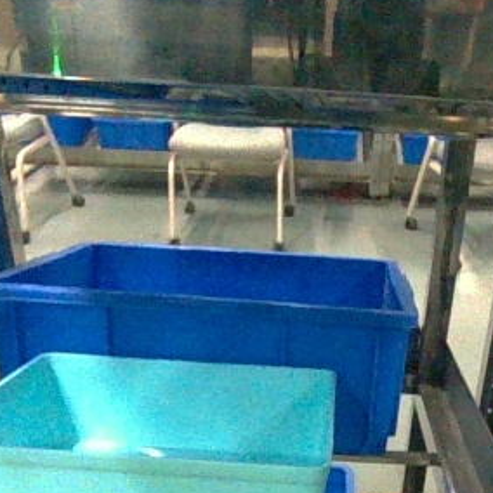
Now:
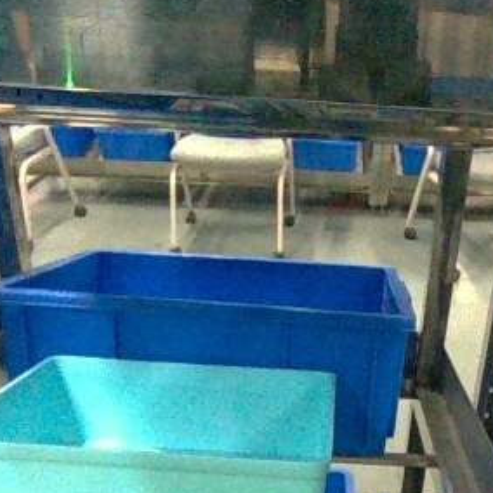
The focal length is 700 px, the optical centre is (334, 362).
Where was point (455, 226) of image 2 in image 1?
[458, 218]
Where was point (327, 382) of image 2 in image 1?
[327, 380]
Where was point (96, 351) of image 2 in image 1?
[89, 348]
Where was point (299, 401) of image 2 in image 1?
[298, 401]
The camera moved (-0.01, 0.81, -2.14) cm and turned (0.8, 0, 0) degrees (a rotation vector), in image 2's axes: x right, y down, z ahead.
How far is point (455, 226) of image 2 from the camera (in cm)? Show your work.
Match in image 1: (458, 218)
Lens distortion: small
Without the rotation = (458, 218) rotated by (-0.8, 0, 0) degrees = (458, 228)
Parallax in x = 458 - 455 = 3 px, too small to triangulate
Depth ≈ 77.7 cm
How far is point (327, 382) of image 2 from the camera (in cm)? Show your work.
Match in image 1: (327, 380)
Lens distortion: small
Without the rotation = (327, 380) rotated by (-0.8, 0, 0) degrees = (327, 390)
Parallax in y = 390 - 382 = 8 px, too small to triangulate
Depth ≈ 77.7 cm
